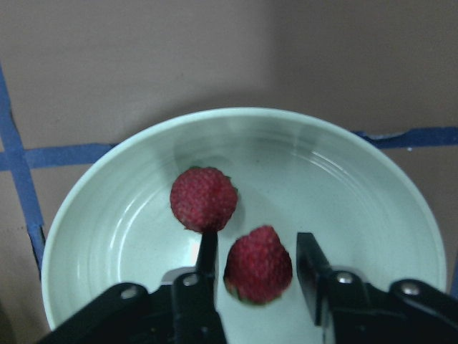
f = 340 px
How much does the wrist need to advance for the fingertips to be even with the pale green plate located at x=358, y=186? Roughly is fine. 6 millimeters
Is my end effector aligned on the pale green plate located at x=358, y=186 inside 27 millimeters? no
